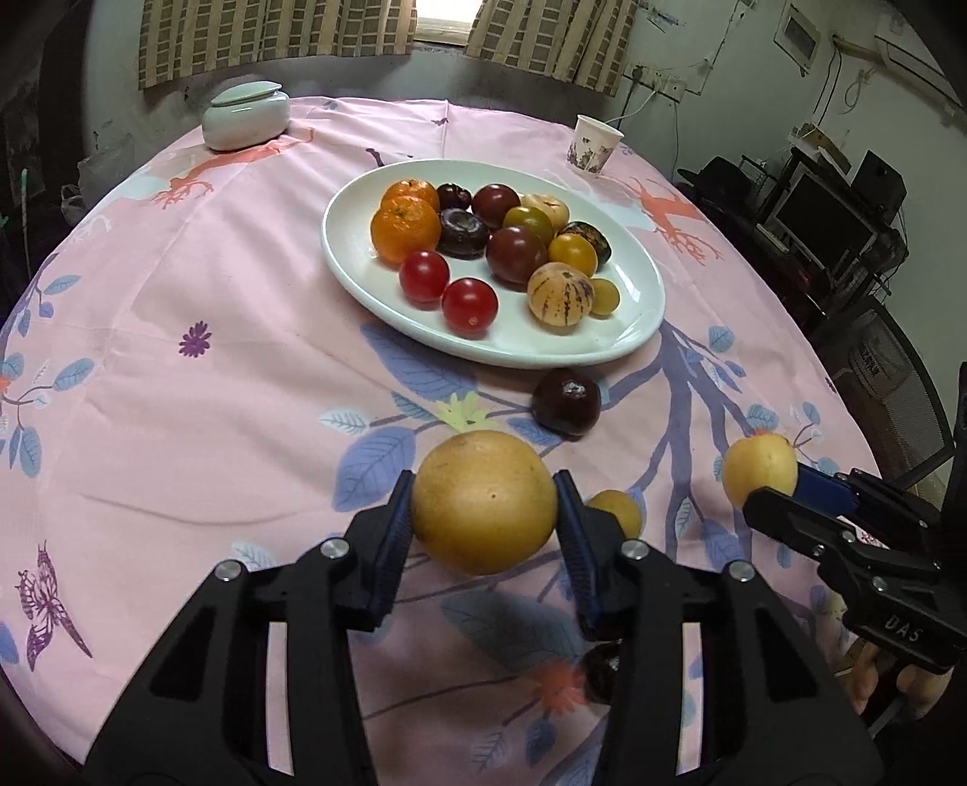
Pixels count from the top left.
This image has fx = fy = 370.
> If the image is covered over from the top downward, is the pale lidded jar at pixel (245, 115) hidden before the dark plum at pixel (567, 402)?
Yes.
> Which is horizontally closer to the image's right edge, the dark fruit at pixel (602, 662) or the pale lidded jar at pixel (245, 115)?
The dark fruit.
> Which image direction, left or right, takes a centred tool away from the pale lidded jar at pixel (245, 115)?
Right.
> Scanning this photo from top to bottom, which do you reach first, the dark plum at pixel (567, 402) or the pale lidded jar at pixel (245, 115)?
The pale lidded jar.
